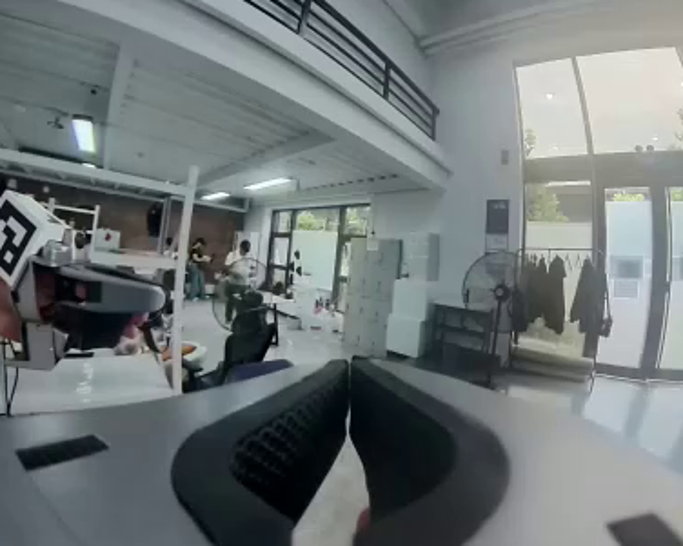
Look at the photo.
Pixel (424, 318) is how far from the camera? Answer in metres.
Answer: 3.567 metres from the camera.
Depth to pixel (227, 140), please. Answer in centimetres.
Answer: 319.9 centimetres, roughly.
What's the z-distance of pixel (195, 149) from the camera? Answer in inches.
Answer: Its depth is about 138.1 inches.
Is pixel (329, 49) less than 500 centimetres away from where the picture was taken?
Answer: yes
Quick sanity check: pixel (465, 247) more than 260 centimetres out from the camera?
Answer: yes
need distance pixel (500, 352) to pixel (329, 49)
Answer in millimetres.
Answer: Roughly 4143 millimetres.
